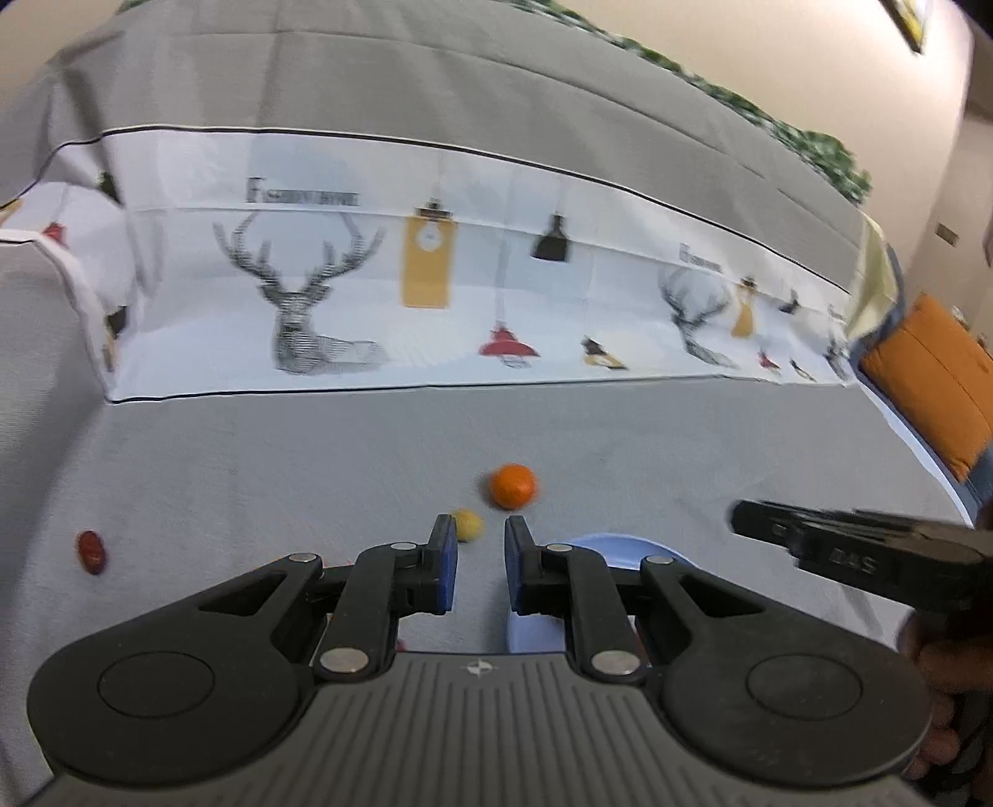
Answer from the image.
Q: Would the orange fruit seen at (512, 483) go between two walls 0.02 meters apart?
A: No
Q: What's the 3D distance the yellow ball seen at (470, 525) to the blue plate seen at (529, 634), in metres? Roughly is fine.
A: Around 0.10 meters
